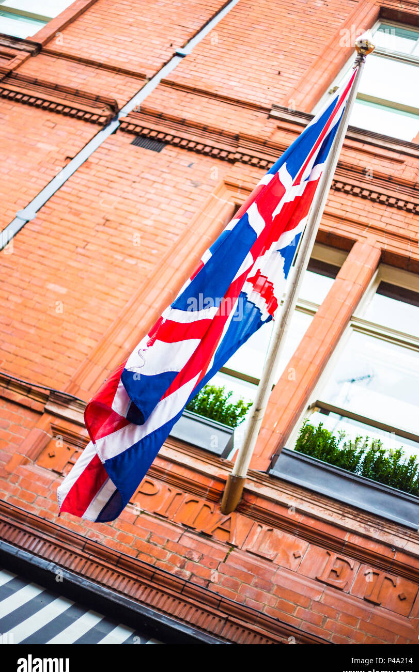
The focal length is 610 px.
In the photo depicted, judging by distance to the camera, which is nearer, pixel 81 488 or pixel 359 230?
pixel 81 488

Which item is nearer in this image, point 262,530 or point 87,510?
point 87,510

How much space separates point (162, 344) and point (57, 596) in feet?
8.03

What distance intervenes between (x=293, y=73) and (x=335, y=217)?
8.93ft

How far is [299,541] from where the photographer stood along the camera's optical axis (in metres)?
5.31

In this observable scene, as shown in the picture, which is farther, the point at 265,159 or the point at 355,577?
the point at 265,159

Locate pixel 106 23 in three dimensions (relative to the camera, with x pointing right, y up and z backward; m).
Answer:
(-1.63, 4.94, -9.58)

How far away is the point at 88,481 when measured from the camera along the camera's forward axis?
4340mm

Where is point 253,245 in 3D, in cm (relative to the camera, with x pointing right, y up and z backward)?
(32, 67, -448)

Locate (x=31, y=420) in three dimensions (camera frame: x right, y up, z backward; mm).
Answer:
(-1784, -848, -6108)

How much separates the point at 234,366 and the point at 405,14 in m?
6.82

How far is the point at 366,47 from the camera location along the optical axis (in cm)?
458

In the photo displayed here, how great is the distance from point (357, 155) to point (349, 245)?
4.50ft

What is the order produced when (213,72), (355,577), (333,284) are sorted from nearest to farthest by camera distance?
1. (355,577)
2. (333,284)
3. (213,72)

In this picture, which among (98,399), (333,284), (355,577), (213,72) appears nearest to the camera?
(98,399)

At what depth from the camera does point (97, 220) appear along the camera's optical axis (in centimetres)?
734

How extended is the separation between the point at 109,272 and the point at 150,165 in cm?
179

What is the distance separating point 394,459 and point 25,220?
16.5 ft

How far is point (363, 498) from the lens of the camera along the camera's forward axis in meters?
5.55

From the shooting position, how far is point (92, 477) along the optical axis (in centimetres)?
434

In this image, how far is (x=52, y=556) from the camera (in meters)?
5.20

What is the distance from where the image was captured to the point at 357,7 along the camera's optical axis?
375 inches

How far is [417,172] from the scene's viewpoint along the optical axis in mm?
7696
